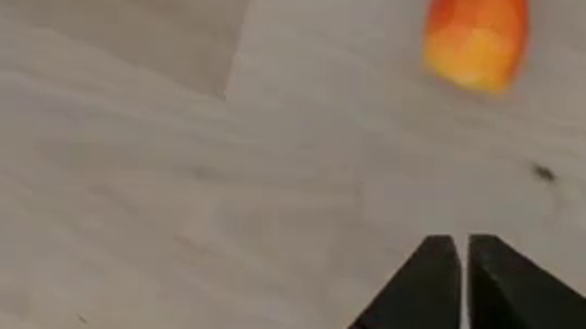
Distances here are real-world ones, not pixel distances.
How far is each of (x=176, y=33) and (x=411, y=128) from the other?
73mm

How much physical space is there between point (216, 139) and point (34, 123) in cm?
6.0

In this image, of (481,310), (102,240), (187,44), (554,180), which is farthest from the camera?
(102,240)

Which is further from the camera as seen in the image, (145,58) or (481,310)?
(145,58)

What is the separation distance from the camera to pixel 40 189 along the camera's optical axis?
23.5cm

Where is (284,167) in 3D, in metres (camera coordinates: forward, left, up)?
(0.210, 0.002, -0.001)

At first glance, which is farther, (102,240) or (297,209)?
(102,240)

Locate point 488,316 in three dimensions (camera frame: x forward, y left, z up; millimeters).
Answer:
(85, -24, -19)

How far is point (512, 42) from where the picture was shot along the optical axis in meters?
0.16

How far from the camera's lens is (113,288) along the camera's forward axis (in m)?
0.24

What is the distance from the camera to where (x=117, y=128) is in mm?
223

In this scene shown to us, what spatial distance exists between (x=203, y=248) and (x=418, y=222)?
67mm

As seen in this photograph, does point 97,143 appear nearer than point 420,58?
No

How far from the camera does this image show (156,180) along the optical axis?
0.22 metres

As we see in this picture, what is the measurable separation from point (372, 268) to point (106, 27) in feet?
0.35

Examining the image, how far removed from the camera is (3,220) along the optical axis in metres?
0.24

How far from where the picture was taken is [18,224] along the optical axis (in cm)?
24.1

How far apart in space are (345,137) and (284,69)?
26 mm

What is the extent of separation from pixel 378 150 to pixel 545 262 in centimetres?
5.7

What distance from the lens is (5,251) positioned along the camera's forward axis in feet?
0.80

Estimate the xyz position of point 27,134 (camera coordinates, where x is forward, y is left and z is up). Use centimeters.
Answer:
(23.2, 8.1, 0.9)

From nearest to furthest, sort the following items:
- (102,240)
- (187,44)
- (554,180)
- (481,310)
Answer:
1. (481,310)
2. (554,180)
3. (187,44)
4. (102,240)

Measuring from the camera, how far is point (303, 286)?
21.7 cm
